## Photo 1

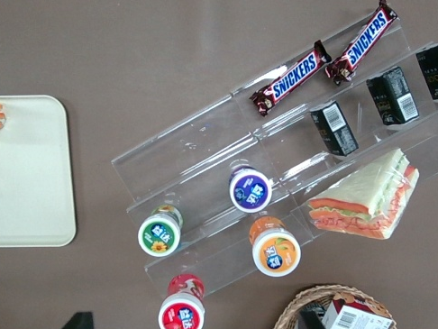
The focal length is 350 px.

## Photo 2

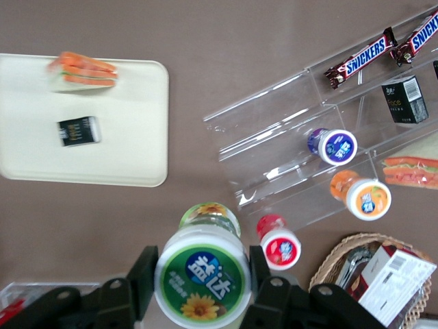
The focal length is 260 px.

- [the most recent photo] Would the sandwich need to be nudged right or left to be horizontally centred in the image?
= right
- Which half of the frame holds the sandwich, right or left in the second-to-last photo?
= right
